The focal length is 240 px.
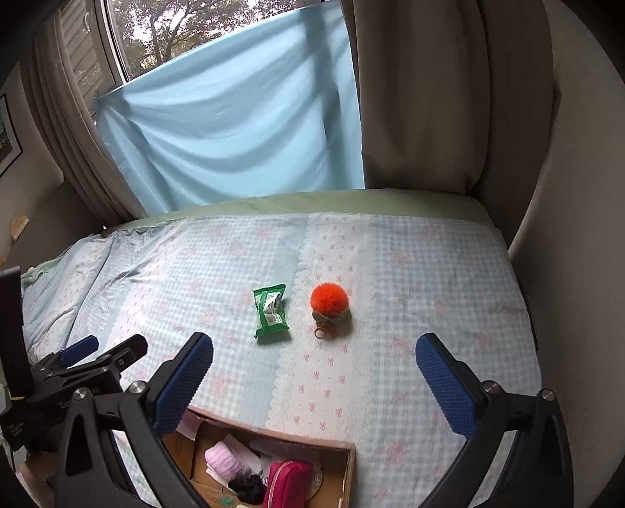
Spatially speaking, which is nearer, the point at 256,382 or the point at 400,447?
the point at 400,447

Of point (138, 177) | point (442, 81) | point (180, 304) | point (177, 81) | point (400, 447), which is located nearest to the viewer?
point (400, 447)

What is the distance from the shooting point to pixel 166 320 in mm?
546

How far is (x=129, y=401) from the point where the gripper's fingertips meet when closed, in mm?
100

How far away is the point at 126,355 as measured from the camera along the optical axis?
0.120 m

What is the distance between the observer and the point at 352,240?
58.5cm

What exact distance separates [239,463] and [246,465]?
0.024 meters

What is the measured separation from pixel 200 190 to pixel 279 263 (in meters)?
0.779

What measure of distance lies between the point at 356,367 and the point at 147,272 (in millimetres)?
724

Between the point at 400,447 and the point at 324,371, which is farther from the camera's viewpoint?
the point at 324,371

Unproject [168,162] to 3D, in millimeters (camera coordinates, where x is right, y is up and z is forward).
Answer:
(-715, 514, 944)

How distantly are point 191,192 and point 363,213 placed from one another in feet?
3.024

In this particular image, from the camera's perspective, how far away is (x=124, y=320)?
57.6 cm

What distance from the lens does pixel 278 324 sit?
1.509 ft

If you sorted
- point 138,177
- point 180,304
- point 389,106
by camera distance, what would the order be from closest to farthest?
point 389,106
point 180,304
point 138,177

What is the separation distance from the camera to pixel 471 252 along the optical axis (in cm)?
49.1

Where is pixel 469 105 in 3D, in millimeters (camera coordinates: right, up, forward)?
(385, 397, 394)

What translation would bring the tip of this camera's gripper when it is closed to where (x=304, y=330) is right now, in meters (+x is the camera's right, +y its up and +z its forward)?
(-0.019, -0.091, 0.341)

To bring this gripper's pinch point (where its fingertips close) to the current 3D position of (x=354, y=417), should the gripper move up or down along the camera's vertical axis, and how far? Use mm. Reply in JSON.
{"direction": "down", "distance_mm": 220}

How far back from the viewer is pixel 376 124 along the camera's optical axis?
0.551 metres

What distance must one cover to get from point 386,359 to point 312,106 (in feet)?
2.648

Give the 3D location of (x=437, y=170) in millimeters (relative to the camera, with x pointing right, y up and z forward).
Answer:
(366, 282, 595)

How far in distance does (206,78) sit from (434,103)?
78.5cm

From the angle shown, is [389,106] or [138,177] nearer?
[389,106]

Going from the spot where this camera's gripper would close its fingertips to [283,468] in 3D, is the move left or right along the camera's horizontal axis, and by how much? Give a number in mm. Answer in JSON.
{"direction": "left", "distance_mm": 42}

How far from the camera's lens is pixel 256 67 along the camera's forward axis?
1.955ft

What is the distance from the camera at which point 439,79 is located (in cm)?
37.6
